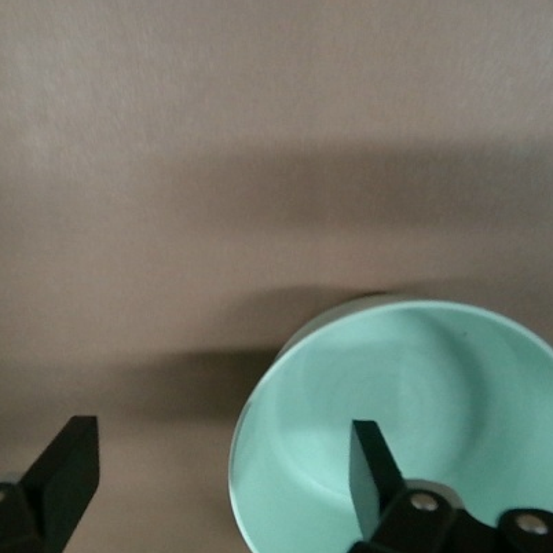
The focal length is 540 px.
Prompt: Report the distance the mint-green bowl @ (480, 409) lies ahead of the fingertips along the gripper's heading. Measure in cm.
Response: Looks like 4.9 centimetres.

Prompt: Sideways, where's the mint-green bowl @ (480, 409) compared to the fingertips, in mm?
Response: From here, 100 millimetres to the right.

